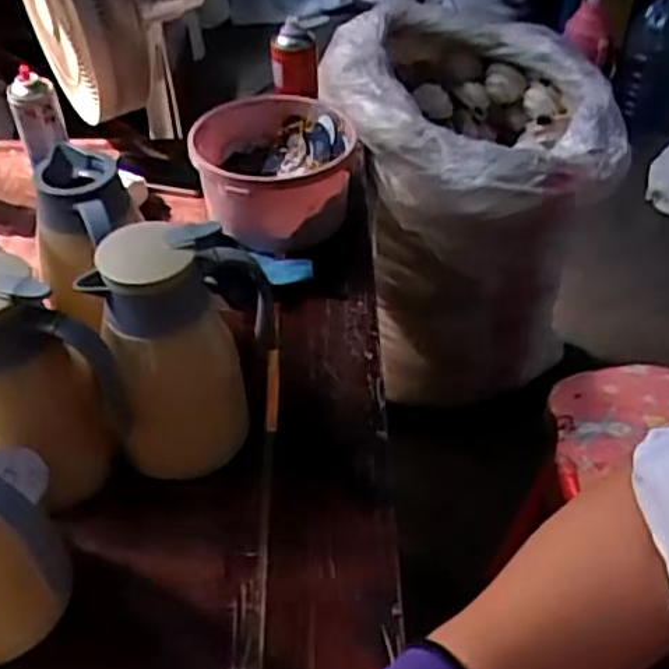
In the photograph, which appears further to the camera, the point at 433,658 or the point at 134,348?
the point at 134,348

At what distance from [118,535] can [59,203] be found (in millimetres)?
356

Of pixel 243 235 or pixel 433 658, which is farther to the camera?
pixel 243 235

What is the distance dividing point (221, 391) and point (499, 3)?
2330 mm

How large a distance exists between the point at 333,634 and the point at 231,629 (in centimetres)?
9.2

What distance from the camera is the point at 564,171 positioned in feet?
3.94

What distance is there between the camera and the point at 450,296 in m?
1.36

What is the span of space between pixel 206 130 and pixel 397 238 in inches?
13.66

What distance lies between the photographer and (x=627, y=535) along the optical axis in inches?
15.64

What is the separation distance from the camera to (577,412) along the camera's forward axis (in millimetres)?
1152

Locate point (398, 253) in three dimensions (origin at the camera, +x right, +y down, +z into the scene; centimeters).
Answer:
(10.5, -13.3, 130.0)

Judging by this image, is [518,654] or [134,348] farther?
[134,348]

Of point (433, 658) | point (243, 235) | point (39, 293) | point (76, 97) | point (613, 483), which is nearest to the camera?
point (433, 658)

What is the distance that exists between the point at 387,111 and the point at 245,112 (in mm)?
239

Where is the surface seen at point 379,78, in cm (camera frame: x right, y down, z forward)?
(7.2, -41.3, 128.3)

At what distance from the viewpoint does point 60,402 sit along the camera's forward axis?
714 mm

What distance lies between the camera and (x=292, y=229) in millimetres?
1069

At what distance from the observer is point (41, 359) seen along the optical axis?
683 millimetres

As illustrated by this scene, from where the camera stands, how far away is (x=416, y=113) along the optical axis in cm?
123.8

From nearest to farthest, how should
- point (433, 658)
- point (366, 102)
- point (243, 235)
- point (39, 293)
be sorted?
point (433, 658) → point (39, 293) → point (243, 235) → point (366, 102)

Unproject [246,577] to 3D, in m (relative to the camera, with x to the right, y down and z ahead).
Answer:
(-0.082, 0.228, 0.740)

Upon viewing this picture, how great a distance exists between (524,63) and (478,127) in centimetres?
13.2

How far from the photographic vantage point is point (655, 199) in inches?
92.18
